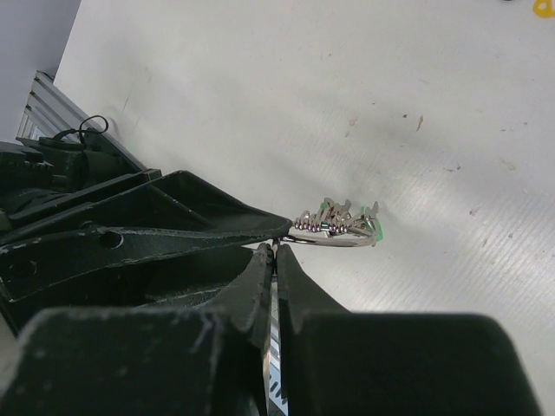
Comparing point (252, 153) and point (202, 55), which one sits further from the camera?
point (202, 55)

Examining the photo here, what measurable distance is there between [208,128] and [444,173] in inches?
11.64

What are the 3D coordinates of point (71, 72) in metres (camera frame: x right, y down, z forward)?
(-0.372, -0.248, 0.600)

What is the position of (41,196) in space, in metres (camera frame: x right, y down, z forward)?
(-0.147, -0.009, 0.207)

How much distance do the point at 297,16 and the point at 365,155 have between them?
0.186 meters

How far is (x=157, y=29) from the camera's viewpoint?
1.637 ft

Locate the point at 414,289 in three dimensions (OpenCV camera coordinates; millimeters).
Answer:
(135, 79, 334)

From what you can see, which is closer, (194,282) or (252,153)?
(194,282)

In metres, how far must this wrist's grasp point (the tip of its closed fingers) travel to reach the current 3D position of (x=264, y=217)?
0.026

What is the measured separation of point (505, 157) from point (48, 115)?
2.415 feet

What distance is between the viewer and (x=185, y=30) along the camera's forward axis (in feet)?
1.553

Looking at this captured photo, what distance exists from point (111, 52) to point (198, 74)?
0.199 metres

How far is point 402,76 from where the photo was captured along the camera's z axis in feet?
1.107

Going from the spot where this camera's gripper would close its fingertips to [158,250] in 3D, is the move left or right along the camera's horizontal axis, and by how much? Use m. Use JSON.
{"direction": "left", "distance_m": 0.053}

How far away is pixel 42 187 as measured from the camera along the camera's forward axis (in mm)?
254

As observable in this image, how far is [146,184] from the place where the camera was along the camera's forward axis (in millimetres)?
182

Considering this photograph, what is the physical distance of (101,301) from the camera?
0.171 m

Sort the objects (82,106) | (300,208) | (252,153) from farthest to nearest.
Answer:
(82,106) → (252,153) → (300,208)

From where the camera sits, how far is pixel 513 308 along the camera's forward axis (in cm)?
29.5

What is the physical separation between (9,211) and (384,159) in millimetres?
310

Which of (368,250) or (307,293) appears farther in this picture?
(368,250)

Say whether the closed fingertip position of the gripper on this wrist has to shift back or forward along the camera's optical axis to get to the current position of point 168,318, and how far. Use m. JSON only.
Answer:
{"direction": "back", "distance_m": 0.116}

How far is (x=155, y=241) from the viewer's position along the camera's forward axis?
0.150 meters

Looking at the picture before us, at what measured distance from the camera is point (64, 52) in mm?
609

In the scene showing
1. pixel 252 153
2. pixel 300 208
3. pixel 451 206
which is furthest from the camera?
pixel 252 153

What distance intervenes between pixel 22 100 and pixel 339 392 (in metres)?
0.850

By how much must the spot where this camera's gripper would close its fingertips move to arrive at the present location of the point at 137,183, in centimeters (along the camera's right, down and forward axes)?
(-8.1, -3.4, 4.8)
